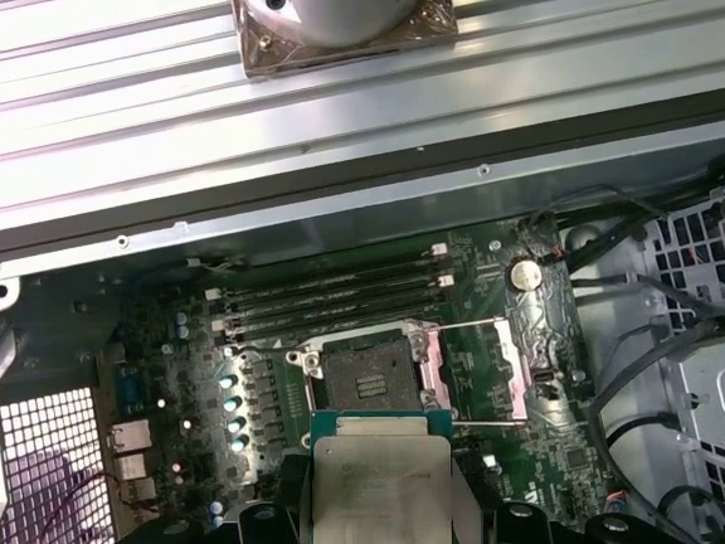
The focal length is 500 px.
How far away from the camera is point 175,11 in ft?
1.233

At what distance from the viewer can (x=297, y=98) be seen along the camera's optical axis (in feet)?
1.211

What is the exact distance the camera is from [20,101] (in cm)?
36.3

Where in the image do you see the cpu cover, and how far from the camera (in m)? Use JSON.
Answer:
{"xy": [483, 367], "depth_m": 0.328}

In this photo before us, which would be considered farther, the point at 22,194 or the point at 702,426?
the point at 22,194

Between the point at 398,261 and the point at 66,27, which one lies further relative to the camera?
the point at 66,27

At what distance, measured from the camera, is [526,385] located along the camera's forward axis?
32.6 centimetres

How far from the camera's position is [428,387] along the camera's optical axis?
0.319 m

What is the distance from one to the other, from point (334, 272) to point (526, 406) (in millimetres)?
153

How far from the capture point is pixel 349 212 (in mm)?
193

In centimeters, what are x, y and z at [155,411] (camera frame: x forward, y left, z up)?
(31.3, 13.2, -8.9)

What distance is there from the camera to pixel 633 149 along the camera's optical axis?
0.190m

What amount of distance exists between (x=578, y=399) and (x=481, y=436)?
68 millimetres

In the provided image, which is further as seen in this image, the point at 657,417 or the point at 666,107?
the point at 657,417

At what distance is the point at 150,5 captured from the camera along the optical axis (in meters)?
0.375

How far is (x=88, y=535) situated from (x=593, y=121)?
12.34 inches

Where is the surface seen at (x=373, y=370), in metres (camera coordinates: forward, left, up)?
(0.324, -0.007, -0.064)

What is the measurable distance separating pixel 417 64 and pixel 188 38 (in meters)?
0.173
